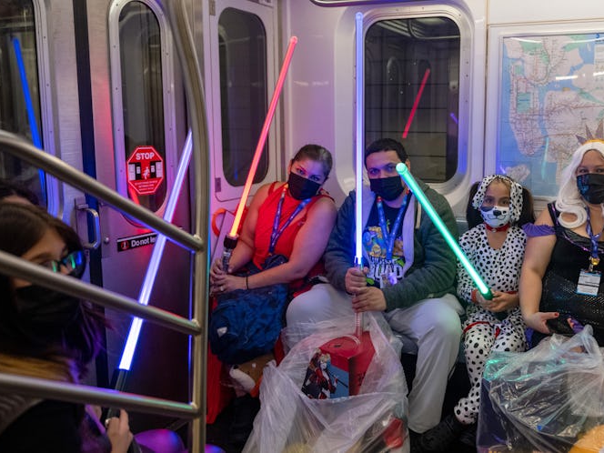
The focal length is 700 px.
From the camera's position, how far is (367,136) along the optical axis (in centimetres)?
448

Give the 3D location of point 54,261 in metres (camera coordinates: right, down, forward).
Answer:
(-0.43, 0.06, 1.21)

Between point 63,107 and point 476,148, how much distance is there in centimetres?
238

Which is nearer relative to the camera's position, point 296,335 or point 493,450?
point 493,450

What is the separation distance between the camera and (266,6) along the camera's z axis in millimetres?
4409

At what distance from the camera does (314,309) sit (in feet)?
12.2

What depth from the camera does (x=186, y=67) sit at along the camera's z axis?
3.72 ft

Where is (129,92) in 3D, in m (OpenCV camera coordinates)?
(-0.83, -0.64, 3.33)

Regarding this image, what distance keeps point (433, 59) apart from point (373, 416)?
7.26 ft

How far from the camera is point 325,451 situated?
9.99 feet

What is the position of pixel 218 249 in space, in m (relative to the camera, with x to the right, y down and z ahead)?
(-0.50, 0.14, 4.20)

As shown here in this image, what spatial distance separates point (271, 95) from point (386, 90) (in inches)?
29.3

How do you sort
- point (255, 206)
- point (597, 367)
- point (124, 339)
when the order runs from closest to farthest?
1. point (597, 367)
2. point (124, 339)
3. point (255, 206)

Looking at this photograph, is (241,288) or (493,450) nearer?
(493,450)

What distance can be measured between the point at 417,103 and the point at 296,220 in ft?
3.58

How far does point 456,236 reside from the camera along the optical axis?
3640mm

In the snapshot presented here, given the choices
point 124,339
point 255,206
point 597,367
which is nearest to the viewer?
point 597,367

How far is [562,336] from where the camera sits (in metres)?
3.10

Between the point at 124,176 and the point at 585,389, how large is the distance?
7.27ft

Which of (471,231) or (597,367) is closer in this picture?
(597,367)

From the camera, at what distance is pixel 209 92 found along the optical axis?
3.98 meters

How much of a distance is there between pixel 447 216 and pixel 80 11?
2.05 m

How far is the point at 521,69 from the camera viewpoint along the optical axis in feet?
13.0
